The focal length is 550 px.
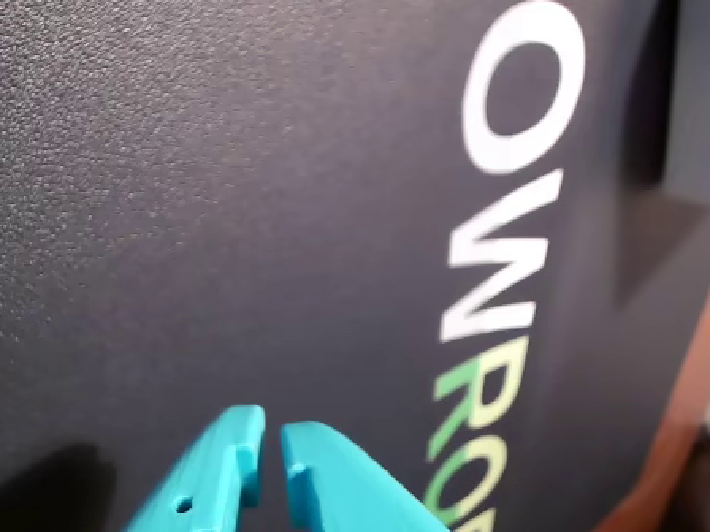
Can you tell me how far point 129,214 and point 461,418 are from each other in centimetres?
19.4

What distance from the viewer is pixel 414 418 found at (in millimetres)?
238

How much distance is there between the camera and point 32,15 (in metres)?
0.10

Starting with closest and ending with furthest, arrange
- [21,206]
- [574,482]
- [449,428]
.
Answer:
[21,206]
[449,428]
[574,482]

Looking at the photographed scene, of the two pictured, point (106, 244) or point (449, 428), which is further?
point (449, 428)

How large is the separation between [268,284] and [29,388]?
7.1 cm

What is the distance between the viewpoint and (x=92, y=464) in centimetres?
13.6

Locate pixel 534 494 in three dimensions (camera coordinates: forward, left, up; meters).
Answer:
(0.357, -0.109, -0.141)

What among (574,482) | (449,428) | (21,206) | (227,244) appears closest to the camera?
(21,206)

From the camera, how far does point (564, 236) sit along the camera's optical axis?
27.8 cm

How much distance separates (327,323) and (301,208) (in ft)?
0.14

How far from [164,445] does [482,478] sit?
20.3 cm

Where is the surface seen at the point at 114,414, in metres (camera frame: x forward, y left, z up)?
(0.138, 0.064, -0.040)

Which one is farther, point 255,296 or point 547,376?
point 547,376

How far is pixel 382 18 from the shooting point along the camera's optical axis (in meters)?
0.16

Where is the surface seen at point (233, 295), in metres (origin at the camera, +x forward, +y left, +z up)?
(0.154, 0.034, -0.008)

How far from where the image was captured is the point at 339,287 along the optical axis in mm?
182

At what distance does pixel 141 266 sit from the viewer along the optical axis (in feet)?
0.43

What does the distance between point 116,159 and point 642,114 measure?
258mm

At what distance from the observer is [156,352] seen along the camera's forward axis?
14.2 centimetres

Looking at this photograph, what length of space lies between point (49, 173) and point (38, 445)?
0.222ft

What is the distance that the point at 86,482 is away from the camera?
0.14 m
